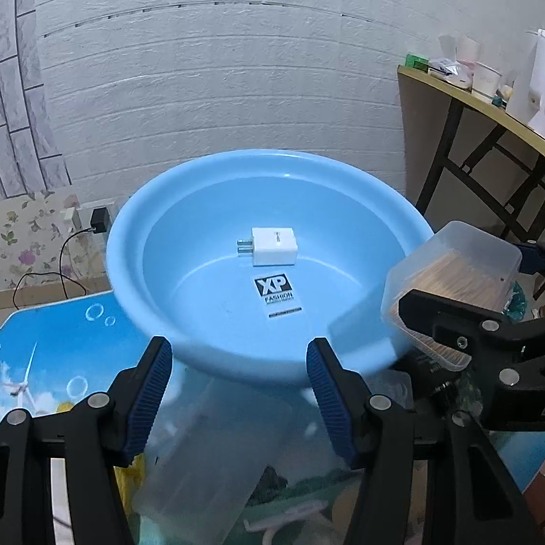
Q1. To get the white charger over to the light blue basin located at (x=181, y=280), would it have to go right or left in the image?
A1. Left.

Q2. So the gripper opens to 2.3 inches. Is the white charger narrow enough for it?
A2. Yes.

